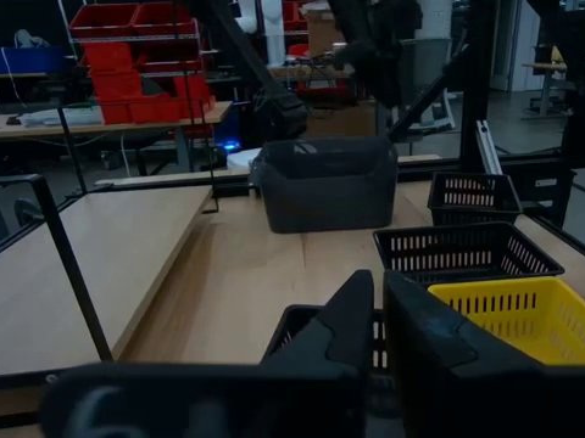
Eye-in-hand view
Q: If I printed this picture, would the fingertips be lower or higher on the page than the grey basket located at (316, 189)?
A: Lower.
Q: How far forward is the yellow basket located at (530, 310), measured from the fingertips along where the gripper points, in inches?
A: 7.5 inches.
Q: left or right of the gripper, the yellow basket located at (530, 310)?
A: Right.
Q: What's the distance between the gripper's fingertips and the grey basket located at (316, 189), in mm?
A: 433 millimeters.
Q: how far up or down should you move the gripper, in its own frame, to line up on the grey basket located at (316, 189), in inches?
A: Down: 3.3 inches.
